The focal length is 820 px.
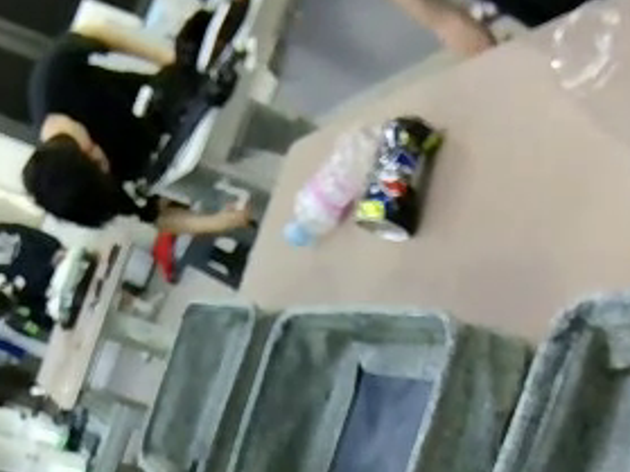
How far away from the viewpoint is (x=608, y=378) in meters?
0.43

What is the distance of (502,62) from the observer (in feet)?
2.42

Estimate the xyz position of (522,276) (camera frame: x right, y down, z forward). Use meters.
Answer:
(0.151, 0.026, 0.589)

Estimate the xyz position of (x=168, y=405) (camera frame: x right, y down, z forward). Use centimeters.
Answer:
(-18.9, 21.9, 104.4)

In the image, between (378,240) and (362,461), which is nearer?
(362,461)

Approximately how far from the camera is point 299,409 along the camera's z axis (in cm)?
74.3

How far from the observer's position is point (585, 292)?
51.9 centimetres

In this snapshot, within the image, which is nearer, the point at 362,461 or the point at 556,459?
the point at 556,459

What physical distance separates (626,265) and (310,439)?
0.36m

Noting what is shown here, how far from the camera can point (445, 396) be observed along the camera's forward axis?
483 mm

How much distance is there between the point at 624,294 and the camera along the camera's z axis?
381mm

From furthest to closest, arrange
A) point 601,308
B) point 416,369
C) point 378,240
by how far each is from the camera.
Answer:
point 378,240, point 416,369, point 601,308

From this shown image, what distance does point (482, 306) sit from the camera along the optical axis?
0.62m

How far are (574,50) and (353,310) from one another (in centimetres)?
27.9

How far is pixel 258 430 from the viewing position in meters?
0.72

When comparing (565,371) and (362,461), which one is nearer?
(565,371)

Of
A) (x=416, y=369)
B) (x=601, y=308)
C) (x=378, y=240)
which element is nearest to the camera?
(x=601, y=308)

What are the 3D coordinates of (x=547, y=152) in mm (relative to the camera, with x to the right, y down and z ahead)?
(179, -67, 619)

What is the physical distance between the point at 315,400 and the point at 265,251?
0.43 meters

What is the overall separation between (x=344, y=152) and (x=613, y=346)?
1.705 ft

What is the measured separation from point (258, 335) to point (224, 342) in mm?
274

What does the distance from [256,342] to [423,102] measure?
1.005 feet

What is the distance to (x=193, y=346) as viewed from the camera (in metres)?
1.06
